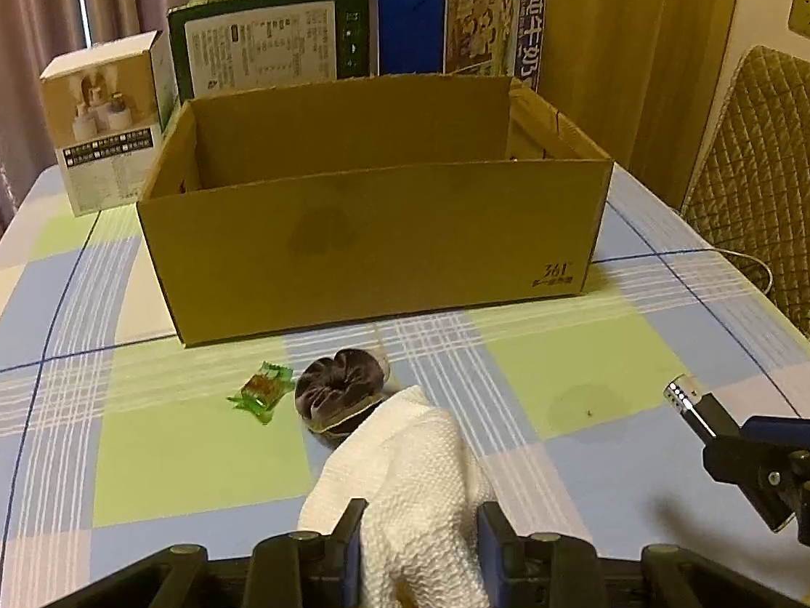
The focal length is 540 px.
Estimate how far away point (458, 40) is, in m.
0.535
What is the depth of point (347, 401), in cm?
32.0
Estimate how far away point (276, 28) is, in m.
0.440
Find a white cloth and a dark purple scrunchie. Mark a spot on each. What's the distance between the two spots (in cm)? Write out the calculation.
White cloth: pixel (407, 459), depth ≈ 14.3 cm
Dark purple scrunchie: pixel (351, 377), depth ≈ 34.2 cm
Gap in the image plane ≈ 4.9 cm
Depth gap = 34.2 - 14.3 = 19.9 cm
Distance = √(gap in the image plane² + depth gap²) = √(4.9² + 19.9²) = 20.5 cm
